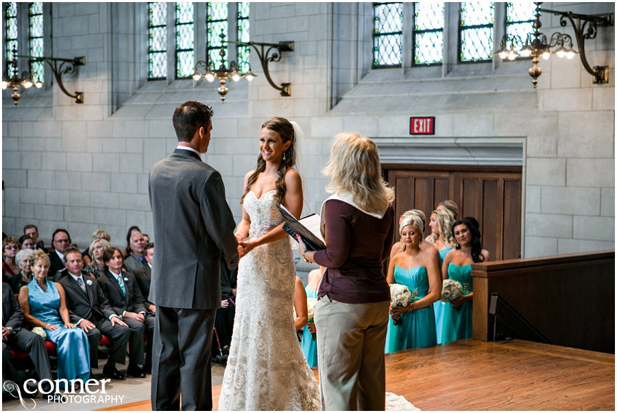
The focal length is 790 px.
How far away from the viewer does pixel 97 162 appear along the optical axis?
41.1ft

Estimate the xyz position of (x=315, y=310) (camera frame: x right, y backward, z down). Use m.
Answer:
(0.03, -3.43, 0.45)

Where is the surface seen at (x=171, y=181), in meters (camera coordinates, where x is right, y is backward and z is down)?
(-0.55, -3.15, -0.10)

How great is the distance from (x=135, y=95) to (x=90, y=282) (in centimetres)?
546

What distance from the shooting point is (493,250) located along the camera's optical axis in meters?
8.98

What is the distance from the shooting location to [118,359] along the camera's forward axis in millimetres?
7484

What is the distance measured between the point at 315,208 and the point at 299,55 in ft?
6.37

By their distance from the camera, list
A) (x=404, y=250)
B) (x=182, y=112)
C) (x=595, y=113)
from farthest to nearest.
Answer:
(x=595, y=113) > (x=404, y=250) > (x=182, y=112)

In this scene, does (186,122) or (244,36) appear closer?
(186,122)

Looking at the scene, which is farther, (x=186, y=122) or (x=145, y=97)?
(x=145, y=97)

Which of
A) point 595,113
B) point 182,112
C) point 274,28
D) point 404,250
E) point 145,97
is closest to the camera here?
point 182,112

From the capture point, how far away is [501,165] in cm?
880

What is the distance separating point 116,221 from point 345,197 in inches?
373

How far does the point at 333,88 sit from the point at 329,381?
22.3 feet

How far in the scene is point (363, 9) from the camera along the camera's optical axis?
389 inches

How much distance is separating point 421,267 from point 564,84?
3092mm

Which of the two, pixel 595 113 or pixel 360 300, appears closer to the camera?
pixel 360 300

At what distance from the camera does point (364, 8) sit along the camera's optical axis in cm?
988

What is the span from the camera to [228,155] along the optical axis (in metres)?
10.9

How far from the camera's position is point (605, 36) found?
7.50 metres

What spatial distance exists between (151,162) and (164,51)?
5.97ft

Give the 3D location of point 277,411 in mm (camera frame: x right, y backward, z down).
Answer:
(-151, -3834, 989)

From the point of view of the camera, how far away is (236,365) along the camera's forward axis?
12.8 feet
